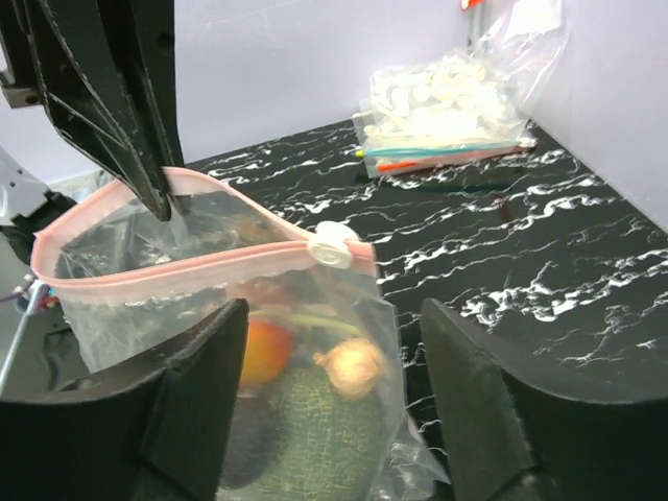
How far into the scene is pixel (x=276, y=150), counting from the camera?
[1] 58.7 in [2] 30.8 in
2
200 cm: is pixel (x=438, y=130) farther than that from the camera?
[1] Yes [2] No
2
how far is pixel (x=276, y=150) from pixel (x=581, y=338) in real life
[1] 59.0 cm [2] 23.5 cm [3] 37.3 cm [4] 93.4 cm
1
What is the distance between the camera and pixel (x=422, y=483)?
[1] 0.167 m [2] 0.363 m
2
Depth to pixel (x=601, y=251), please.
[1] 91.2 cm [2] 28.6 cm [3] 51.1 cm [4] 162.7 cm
3
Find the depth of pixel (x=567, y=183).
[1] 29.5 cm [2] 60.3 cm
2
